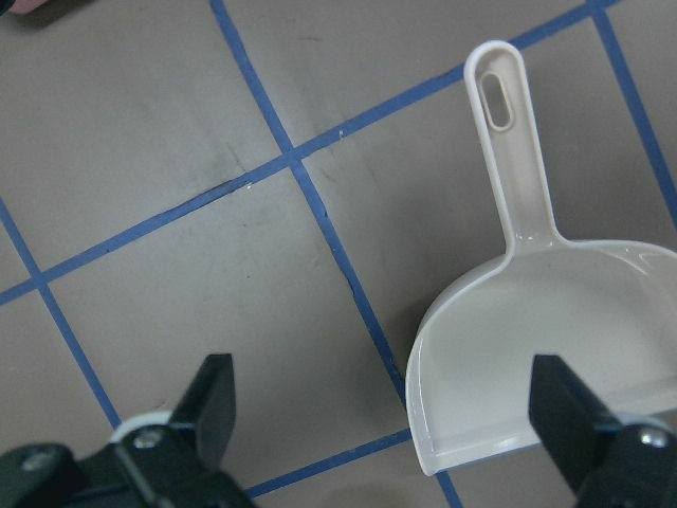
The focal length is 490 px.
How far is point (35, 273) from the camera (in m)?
0.400
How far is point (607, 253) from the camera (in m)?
0.361
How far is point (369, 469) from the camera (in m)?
0.401
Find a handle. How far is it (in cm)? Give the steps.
Position in the image: (497, 85)
Opposite edges: (487, 43), (534, 249)
Apparent size = sqrt((534 - 487)^2 + (249 - 43)^2) = 211 px
Actual size: about 15.2 cm
Distance from the camera = focal length * actual size / apparent size = 490 * 15.2 / 211 = 35.3 cm
